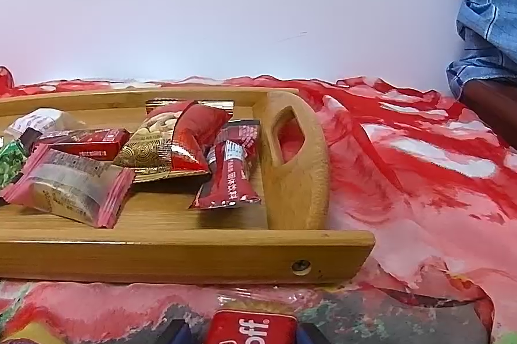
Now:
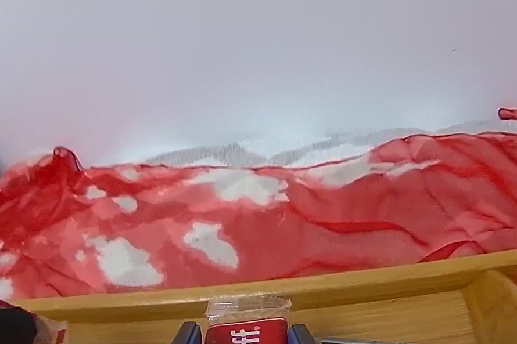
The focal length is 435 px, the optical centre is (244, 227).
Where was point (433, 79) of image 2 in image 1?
[284, 48]
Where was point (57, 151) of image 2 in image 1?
out of view
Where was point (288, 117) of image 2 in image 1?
[174, 63]
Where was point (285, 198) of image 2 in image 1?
[156, 87]
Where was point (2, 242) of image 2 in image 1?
out of view
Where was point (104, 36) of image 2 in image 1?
out of view
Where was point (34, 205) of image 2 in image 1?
out of view
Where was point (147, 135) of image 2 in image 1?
[70, 65]
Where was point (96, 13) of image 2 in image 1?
out of view
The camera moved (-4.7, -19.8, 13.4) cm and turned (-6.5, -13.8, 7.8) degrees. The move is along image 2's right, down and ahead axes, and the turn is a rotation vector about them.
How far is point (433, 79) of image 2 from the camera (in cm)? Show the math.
Match in image 1: (284, 48)
Lens distortion: too large to triangulate
Depth ≈ 43.5 cm
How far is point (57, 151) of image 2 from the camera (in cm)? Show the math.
Match in image 1: out of view, so can't triangulate
Depth ≈ 56.1 cm
